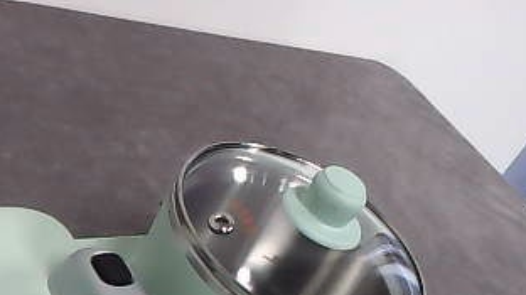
How wide does the mint-green knob seen at <324, 206> measure, in centimeters?
4.1 cm
Tell me the distance from the camera to the mint-green knob seen at <324, 206>. (in centimeters)
40.2 cm
Give me the range from the camera to the lid. (in centimeters)
40.0 cm
